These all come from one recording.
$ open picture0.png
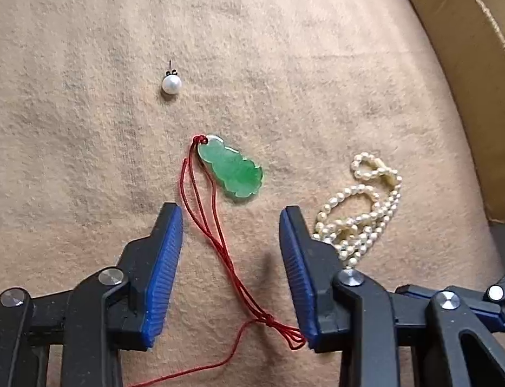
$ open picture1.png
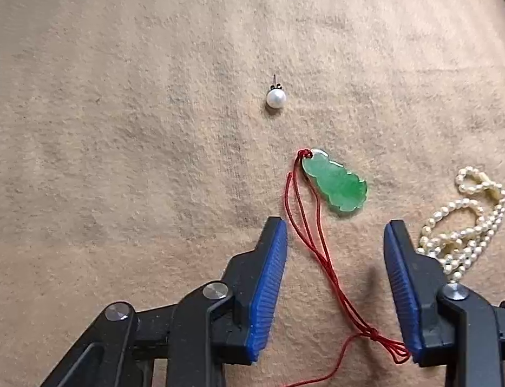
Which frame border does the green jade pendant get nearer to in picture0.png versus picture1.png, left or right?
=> left
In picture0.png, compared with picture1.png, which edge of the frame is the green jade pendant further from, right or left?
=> right
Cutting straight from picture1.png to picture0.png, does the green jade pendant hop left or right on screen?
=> left
